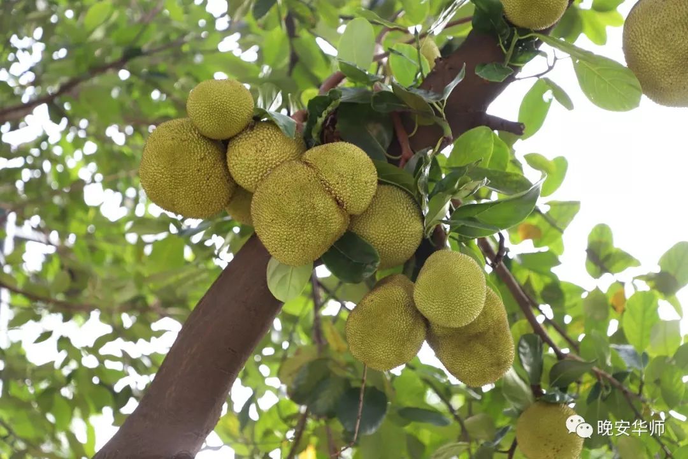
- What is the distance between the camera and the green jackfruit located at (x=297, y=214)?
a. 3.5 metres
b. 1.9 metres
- b.
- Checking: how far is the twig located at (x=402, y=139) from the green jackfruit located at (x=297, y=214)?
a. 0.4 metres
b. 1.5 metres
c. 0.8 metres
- a.
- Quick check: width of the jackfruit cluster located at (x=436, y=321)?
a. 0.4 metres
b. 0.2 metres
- a.
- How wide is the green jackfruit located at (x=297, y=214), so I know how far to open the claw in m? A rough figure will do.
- 0.2 metres
